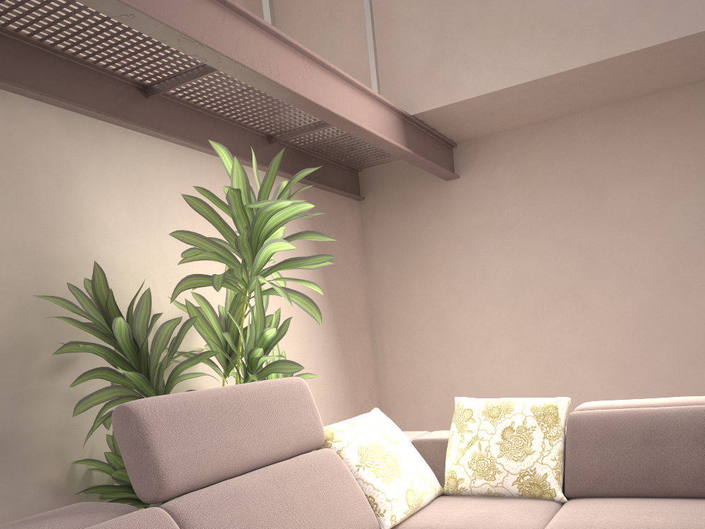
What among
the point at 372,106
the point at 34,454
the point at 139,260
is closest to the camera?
the point at 34,454

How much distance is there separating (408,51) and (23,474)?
112 inches

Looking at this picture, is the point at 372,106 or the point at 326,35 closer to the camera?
the point at 372,106

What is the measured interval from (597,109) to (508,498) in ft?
8.25

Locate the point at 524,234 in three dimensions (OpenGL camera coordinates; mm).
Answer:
(1061, 177, -4112)

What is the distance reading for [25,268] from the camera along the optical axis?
7.92 ft

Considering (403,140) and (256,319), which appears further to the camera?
(403,140)

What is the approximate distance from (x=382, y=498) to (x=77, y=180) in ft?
5.58

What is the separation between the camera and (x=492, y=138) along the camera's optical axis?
426 cm

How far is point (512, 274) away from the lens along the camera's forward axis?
4.13 meters

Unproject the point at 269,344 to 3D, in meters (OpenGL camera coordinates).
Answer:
(-0.30, -0.28, -2.32)

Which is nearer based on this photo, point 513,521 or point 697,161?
point 513,521

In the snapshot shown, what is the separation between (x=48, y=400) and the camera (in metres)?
2.35

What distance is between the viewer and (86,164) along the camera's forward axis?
2.75 metres

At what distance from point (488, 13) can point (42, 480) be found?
9.84 feet

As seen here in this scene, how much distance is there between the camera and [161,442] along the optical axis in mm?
1571

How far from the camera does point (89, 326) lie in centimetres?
220

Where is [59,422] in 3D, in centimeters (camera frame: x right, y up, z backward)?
(-109, -58, -236)

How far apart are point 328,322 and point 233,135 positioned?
1203 mm

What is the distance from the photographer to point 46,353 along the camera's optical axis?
7.85 ft

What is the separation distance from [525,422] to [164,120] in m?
2.07

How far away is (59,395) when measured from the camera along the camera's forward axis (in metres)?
2.39

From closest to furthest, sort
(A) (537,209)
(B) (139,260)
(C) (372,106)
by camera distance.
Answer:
(B) (139,260)
(C) (372,106)
(A) (537,209)
